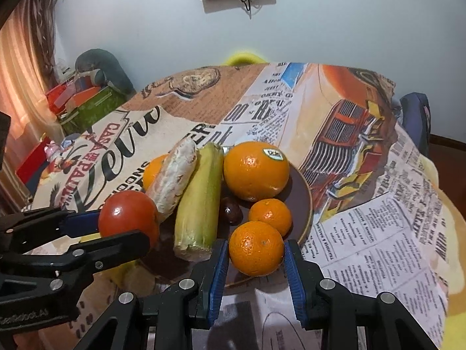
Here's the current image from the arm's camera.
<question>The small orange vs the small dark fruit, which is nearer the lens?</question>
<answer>The small orange.</answer>
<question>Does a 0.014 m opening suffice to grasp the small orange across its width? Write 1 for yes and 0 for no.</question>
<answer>0</answer>
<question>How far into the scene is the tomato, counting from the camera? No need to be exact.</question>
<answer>Around 0.11 m.</answer>
